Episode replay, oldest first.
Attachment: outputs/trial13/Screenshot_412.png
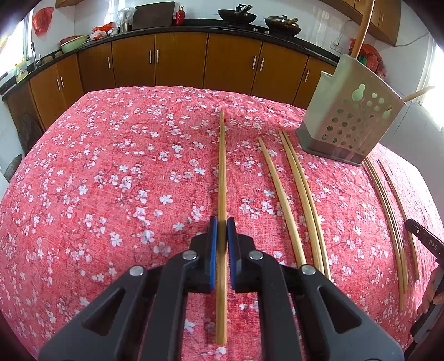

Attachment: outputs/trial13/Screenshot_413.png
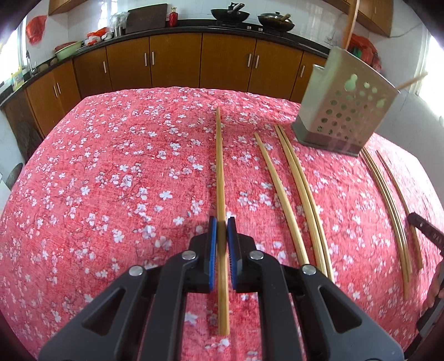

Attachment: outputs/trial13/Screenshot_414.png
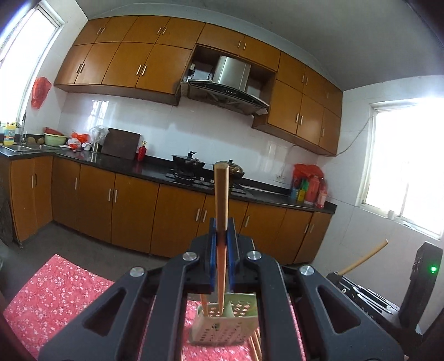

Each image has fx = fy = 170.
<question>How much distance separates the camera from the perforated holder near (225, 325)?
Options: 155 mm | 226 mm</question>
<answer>226 mm</answer>
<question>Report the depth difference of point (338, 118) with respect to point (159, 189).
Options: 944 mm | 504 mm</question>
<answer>504 mm</answer>
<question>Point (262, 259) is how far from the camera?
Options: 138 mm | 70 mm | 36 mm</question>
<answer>70 mm</answer>
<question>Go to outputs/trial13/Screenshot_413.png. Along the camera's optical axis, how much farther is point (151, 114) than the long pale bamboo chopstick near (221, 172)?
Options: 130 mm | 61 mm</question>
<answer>61 mm</answer>
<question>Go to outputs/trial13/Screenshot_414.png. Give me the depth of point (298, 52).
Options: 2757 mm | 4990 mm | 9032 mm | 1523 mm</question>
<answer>1523 mm</answer>
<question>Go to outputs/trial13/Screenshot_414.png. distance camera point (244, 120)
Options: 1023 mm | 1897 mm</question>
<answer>1897 mm</answer>
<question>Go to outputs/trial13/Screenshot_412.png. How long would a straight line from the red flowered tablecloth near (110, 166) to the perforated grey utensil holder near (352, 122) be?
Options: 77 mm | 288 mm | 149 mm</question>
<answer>288 mm</answer>
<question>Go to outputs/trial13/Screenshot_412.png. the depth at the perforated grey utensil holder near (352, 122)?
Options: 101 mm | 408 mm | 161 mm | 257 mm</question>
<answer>161 mm</answer>
